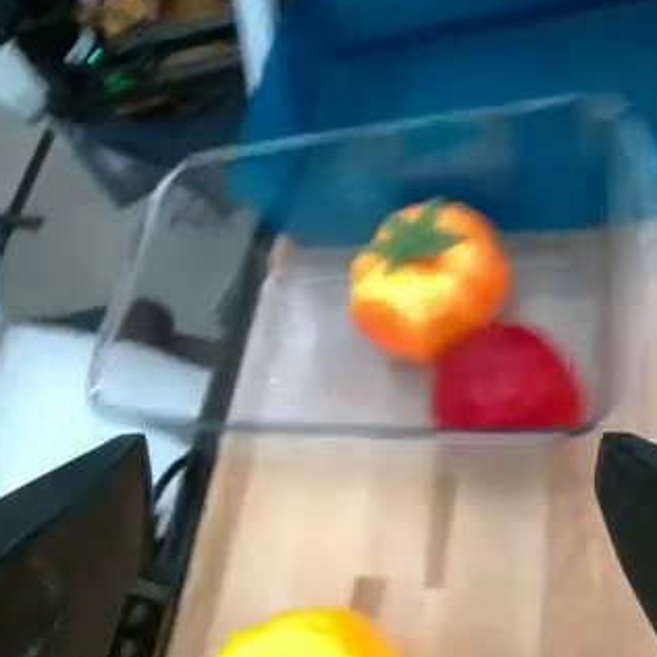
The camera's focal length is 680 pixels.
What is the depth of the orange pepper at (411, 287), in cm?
33.2
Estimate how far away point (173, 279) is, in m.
0.38
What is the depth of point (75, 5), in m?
0.57
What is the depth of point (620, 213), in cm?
35.7
